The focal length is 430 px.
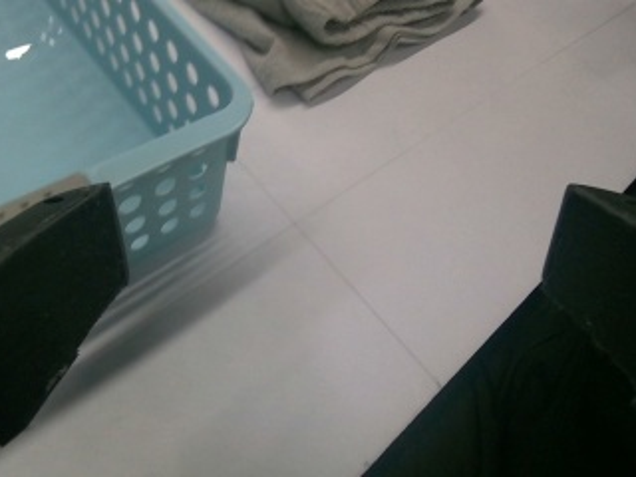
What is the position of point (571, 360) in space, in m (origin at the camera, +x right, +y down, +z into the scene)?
(0.155, 0.075, 0.269)

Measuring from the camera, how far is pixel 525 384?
0.892 ft

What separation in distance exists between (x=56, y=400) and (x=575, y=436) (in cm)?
26.8

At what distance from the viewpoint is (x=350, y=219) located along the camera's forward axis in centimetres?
23.9

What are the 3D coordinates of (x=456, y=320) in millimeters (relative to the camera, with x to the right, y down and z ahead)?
(70, 42, 222)

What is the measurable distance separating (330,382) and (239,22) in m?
0.231

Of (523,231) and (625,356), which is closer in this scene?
(625,356)

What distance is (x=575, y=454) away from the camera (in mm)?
246

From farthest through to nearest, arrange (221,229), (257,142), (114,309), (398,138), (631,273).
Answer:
(398,138) > (257,142) > (221,229) > (114,309) > (631,273)

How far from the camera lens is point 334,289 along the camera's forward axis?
0.709 ft

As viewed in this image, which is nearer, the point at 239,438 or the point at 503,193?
the point at 239,438

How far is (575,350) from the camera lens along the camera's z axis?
27.1 cm

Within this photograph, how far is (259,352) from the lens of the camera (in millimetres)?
193

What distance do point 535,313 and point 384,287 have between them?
0.120 meters

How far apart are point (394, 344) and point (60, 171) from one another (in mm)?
188

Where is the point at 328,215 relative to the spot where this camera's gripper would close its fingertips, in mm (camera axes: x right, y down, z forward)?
(5, -8, 129)

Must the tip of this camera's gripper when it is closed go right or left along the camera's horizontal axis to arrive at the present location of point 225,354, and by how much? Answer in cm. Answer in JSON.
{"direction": "left", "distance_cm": 4.2}

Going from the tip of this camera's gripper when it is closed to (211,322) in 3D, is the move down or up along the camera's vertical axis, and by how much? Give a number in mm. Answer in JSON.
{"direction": "down", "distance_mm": 43}

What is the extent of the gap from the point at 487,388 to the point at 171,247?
214 millimetres

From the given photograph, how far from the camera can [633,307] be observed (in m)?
0.070

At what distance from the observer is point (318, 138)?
0.864ft

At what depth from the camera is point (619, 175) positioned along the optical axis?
0.997 feet

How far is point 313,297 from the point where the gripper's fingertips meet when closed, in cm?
10.9

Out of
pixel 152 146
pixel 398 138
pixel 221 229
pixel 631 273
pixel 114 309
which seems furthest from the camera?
pixel 398 138

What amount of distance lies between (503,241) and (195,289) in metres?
0.175

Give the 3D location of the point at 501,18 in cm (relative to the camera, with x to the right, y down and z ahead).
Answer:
(15.7, -18.8, 37.3)

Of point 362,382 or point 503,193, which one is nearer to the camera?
point 362,382
